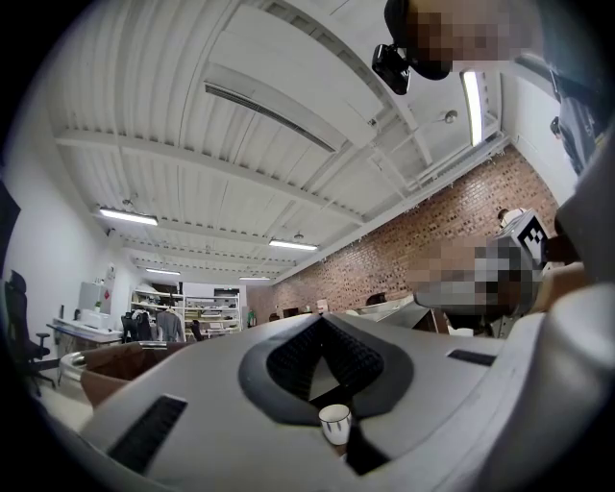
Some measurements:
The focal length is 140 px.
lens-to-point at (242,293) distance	4.46 m
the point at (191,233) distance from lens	2.36 m
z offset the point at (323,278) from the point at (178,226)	1.61 m
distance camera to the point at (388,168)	1.88 m
